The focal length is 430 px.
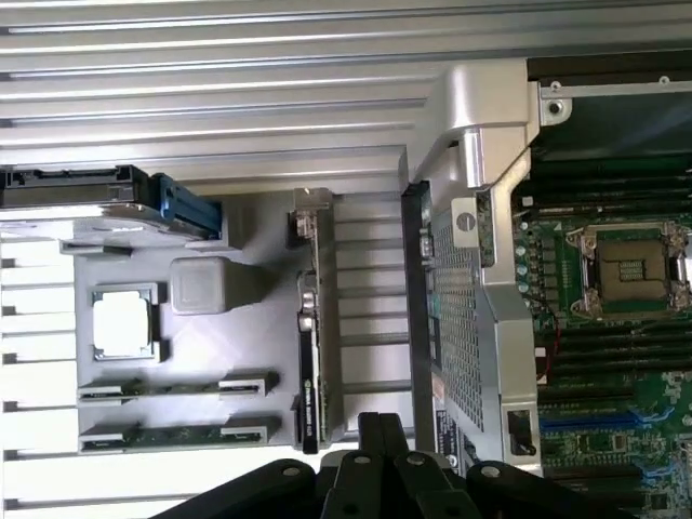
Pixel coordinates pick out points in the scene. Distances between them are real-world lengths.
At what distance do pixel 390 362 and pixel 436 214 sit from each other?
132 millimetres

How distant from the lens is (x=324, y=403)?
27.7 cm

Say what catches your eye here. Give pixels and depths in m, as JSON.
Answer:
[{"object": "processor", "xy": [122, 322], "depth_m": 0.335}]

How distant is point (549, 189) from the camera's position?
34.1 centimetres

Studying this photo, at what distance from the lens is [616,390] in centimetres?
33.6

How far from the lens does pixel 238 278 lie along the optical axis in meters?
0.246

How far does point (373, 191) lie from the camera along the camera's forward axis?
35.8cm

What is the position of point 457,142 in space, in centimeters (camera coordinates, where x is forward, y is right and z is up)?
(21.2, 5.6, 6.1)

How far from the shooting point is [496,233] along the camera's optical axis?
0.674 feet

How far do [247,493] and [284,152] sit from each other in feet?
1.006

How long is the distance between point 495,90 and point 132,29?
0.334m

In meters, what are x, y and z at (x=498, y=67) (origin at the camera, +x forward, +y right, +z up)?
(0.194, 0.071, 0.091)

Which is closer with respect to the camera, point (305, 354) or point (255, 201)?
point (305, 354)

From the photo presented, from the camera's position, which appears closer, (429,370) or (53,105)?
(429,370)

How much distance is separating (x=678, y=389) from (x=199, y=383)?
0.386 meters

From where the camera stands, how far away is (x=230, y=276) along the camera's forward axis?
22.4 centimetres

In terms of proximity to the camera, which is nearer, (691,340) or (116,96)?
(691,340)

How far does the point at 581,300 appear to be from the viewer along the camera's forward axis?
13.39 inches
